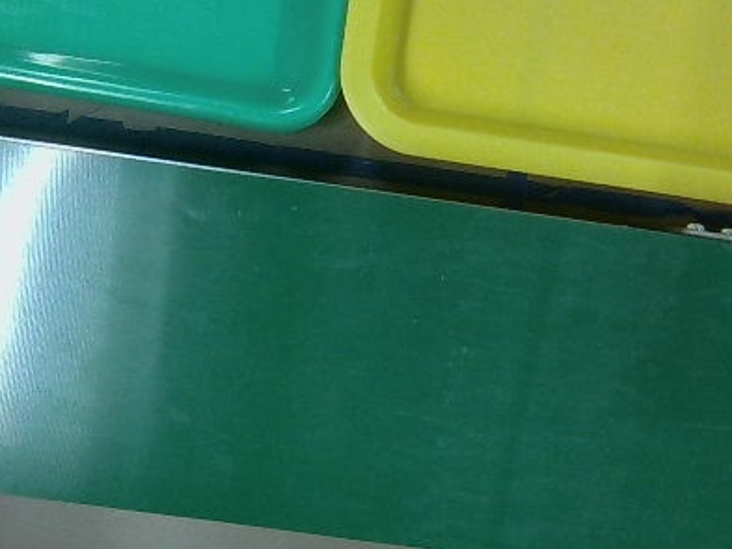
The distance from the camera to the spot at column 92, row 321 is fourteen inches.
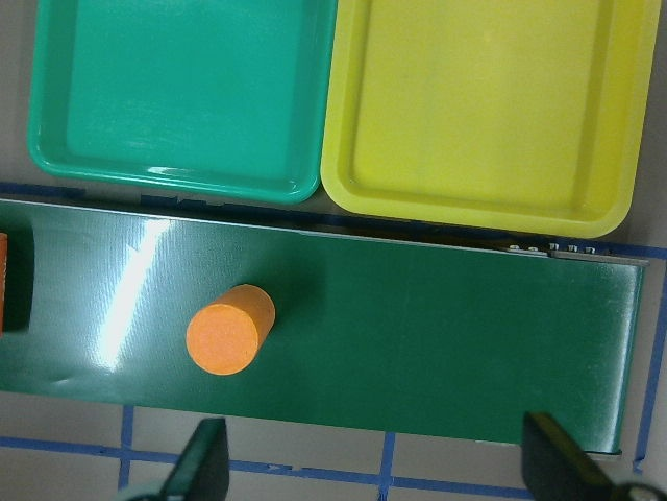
The distance from the camera to the spot at column 398, row 323 is fifteen inches.
